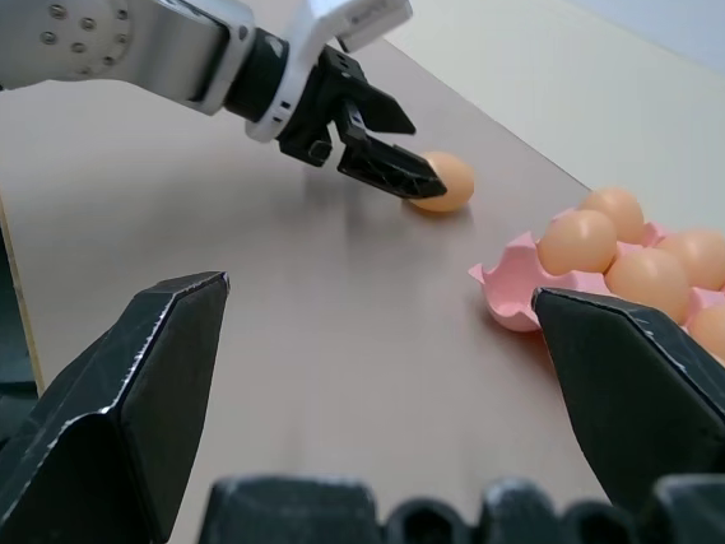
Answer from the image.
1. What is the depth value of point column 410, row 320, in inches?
10.5 inches
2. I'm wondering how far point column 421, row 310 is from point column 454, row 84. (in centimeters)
30.6 centimeters
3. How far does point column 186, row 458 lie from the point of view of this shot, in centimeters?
7.6 centimeters
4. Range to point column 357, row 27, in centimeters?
26.7 centimeters
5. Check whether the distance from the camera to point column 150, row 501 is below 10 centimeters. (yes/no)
Yes
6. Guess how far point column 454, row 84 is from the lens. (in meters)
0.494 meters
